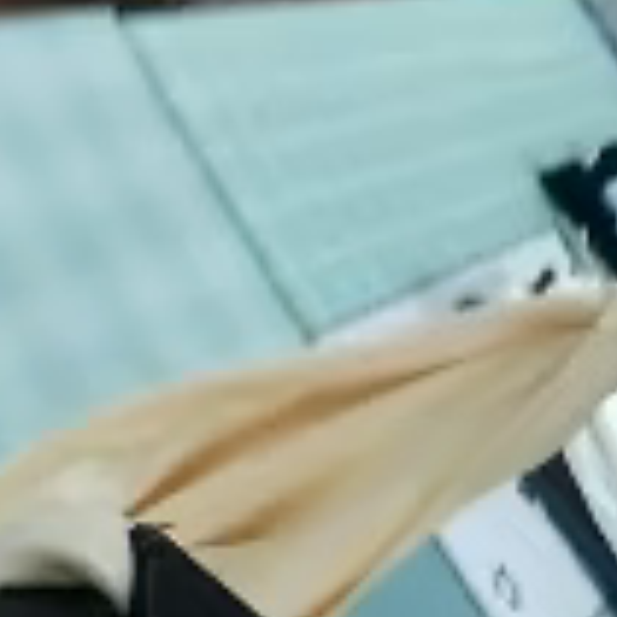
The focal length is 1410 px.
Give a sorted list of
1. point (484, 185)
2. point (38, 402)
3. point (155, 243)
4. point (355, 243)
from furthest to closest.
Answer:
point (484, 185), point (355, 243), point (155, 243), point (38, 402)

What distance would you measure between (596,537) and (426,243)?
267 mm

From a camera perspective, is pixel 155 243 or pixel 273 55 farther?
pixel 273 55

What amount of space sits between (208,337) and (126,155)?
0.442ft

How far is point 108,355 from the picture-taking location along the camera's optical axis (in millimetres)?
817

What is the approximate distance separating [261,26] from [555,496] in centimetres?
43.8

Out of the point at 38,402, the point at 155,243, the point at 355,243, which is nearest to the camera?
the point at 38,402

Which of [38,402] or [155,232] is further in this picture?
[155,232]

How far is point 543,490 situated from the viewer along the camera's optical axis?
108.7 centimetres

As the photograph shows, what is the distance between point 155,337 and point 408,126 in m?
0.47

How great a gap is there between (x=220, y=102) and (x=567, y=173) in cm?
51.5

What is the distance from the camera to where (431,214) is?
3.954 feet

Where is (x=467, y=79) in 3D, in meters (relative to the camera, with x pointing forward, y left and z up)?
(1.404, -0.152, 0.222)

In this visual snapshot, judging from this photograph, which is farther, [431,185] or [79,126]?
[431,185]

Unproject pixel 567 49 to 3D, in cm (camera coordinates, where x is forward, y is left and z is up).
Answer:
(165.5, -29.0, 29.2)

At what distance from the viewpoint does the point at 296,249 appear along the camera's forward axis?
1.02 m

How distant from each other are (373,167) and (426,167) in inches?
3.33

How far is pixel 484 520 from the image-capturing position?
102.6cm

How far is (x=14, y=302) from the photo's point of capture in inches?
30.74

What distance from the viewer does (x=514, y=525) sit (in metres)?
1.05

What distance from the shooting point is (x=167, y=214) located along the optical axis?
3.044 ft

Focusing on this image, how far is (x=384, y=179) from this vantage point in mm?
1175

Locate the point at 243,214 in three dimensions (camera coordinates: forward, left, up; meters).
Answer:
(0.996, 0.045, 0.066)
